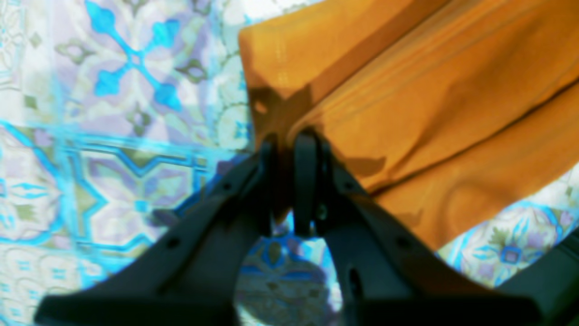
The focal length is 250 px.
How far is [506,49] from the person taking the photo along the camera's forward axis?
126 millimetres

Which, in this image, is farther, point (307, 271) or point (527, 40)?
point (307, 271)

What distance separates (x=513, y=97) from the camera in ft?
0.437

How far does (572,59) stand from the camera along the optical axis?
12.8 centimetres

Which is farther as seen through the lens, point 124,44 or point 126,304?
point 124,44

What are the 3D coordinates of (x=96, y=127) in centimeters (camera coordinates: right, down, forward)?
(-11.4, -2.2, 14.0)

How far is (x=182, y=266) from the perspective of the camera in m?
0.057

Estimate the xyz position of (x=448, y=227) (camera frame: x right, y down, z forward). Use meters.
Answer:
(0.098, 0.039, 0.156)

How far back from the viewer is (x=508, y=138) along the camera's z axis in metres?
0.141

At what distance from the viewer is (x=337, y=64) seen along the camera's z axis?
4.90 inches

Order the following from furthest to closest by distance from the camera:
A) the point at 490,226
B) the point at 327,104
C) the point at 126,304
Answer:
the point at 490,226 > the point at 327,104 > the point at 126,304

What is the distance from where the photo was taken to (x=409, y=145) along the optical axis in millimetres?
137

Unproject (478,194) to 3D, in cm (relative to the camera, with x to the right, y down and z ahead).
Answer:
(11.4, 1.8, 15.0)

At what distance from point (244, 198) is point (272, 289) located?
126 mm

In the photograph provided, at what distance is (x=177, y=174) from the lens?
0.498 ft

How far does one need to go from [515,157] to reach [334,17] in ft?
0.434

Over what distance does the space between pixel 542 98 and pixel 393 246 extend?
0.481 ft

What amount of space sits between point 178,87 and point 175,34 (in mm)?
26

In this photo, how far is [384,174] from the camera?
142 mm

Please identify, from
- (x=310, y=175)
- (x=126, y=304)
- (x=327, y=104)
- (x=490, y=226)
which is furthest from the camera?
(x=490, y=226)

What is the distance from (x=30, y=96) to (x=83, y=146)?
37 mm

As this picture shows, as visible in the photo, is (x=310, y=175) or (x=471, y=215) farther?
(x=471, y=215)

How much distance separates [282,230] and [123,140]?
0.112 metres
